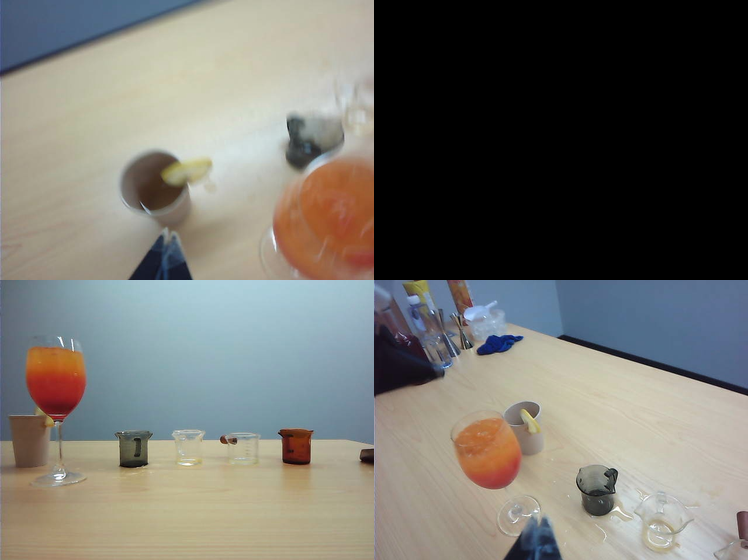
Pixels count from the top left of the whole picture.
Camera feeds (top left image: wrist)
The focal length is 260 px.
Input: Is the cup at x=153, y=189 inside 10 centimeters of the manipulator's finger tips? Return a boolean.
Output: false
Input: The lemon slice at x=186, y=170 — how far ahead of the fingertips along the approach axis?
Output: 15.0 centimeters
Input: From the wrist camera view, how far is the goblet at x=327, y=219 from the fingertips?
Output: 9.8 centimeters
